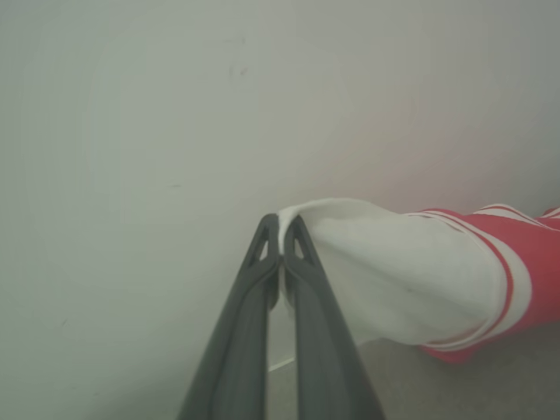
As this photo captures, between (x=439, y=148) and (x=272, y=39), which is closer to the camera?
(x=272, y=39)

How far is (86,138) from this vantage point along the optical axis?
0.991ft

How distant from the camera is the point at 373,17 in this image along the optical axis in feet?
0.949

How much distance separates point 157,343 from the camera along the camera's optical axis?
1.381 feet

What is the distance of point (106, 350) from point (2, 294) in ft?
0.485

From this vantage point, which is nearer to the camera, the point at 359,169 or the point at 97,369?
the point at 359,169

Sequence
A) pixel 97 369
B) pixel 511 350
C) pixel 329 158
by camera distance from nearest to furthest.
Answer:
1. pixel 511 350
2. pixel 329 158
3. pixel 97 369

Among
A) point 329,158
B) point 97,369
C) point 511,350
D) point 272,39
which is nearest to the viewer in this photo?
point 511,350

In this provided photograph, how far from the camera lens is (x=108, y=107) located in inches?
11.52

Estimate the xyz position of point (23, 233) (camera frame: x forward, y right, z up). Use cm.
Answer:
(33.3, -29.5, -2.7)

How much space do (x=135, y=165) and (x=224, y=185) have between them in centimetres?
9.7

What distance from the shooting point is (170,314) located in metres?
0.403

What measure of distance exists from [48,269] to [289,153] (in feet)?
1.066

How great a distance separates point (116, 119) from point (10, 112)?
0.334ft

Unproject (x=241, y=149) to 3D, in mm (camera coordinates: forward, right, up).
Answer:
(326, -43, 70)

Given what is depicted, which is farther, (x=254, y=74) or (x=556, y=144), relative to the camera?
(x=556, y=144)

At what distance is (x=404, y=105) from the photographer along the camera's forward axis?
1.083 feet

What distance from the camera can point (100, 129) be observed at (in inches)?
11.81

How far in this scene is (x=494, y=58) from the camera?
321mm

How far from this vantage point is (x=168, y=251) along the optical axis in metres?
0.365

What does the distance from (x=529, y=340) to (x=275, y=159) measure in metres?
0.293

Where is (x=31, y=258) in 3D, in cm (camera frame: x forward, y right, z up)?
(34.6, -29.6, -5.8)

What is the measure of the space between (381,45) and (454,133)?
5.91 inches
